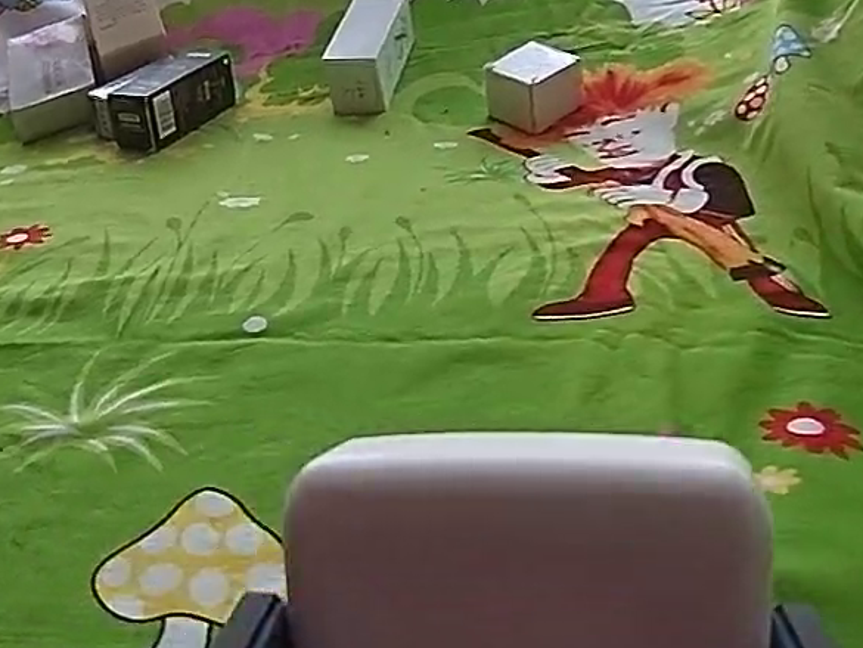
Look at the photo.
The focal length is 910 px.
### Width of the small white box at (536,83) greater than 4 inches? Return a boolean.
False

